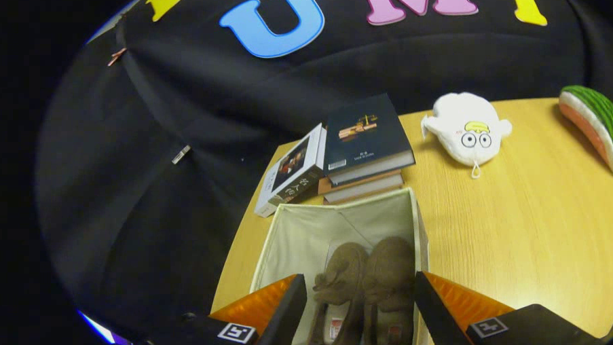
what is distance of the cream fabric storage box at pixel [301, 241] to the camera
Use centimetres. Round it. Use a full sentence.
The distance from the camera to the cream fabric storage box at pixel [301, 241] is 34 centimetres.

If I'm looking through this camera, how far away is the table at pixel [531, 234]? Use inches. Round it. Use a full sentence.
From where the picture was taken, the table at pixel [531, 234] is about 8 inches away.

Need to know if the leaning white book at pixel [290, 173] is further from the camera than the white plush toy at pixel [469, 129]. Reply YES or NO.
YES.

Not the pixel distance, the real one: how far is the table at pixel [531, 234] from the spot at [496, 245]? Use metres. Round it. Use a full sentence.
As the crow flies, the table at pixel [531, 234] to the spot at [496, 245] is 0.07 metres.

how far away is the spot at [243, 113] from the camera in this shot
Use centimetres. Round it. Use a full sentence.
The spot at [243, 113] sits 83 centimetres from the camera.

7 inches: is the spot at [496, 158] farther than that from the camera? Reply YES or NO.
YES.

